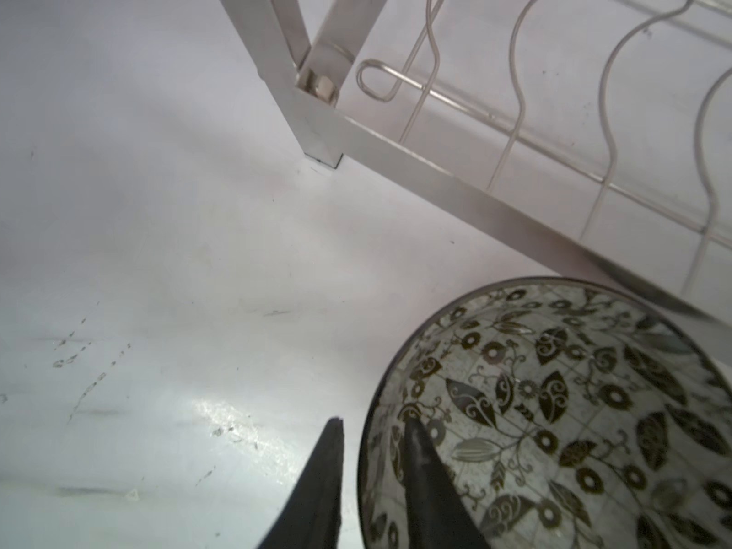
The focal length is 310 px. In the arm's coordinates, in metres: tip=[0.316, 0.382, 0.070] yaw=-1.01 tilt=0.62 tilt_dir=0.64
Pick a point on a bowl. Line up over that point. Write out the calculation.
Bowl: at (581, 416)
Spot straight below the gripper: (373, 438)
Gap right in the picture ≈ 0.081 m
Gap up in the picture ≈ -0.001 m
Picture right, in the arm's axes = (cos(yaw), sin(yaw)) = (cos(-1.01), sin(-1.01)) = (0.532, -0.847)
Picture up, in the arm's axes = (-sin(yaw), cos(yaw)) = (0.847, 0.532)
Move = gap right × picture right + gap up × picture up = 0.081 × (0.532, -0.847) + (-0.001) × (0.847, 0.532) = (0.042, -0.069) m
Target = tip + move = (0.316, 0.382) + (0.042, -0.069) = (0.358, 0.313) m
Length of the move = √(0.042² + (-0.069)²) = 0.081 m
Lined up before moving (within 0.02 m)? 0.081 ≥ 0.02, so no
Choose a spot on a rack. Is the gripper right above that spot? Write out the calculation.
Rack: at (304, 71)
Spot straight below the gripper: (373, 438)
Gap right in the picture ≈ -0.021 m
Gap up in the picture ≈ 0.105 m
Picture right, in the arm's axes = (cos(yaw), sin(yaw)) = (cos(-1.01), sin(-1.01)) = (0.532, -0.847)
Picture up, in the arm's axes = (-sin(yaw), cos(yaw)) = (0.847, 0.532)
Move = gap right × picture right + gap up × picture up = -0.021 × (0.532, -0.847) + 0.105 × (0.847, 0.532) = (0.078, 0.074) m
Target = tip + move = (0.316, 0.382) + (0.078, 0.074) = (0.394, 0.456) m
Length of the move = √(0.078² + 0.074²) = 0.108 m
Lined up (within 0.02 m)? 0.108 ≥ 0.02, so no
